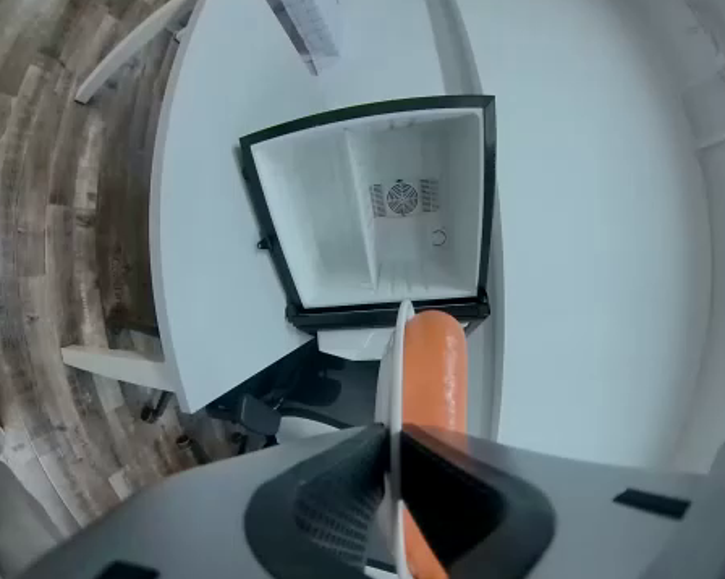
- Is the carrot located at x=434, y=374 nearer to the camera than pixel x=455, y=235, or the other way round?
- Looks like the carrot located at x=434, y=374.
- For pixel x=567, y=254 and pixel x=287, y=180, which is farther from the camera?
- Pixel x=567, y=254 is further away.
- What's the camera depth reading for pixel x=609, y=251, in centimeters? No need to be exact.
- About 92 centimeters from the camera.
- the depth at pixel x=547, y=322, in centimeters? No need to be exact.
- Its depth is about 101 centimeters.
- Please report the distance between the lens and pixel x=261, y=157. In centimeters, please. No need to be exact.
- I'd estimate 44 centimeters.
- Estimate the distance between the camera and pixel x=199, y=115. In centimeters, please. No need to be exact.
- I'd estimate 35 centimeters.
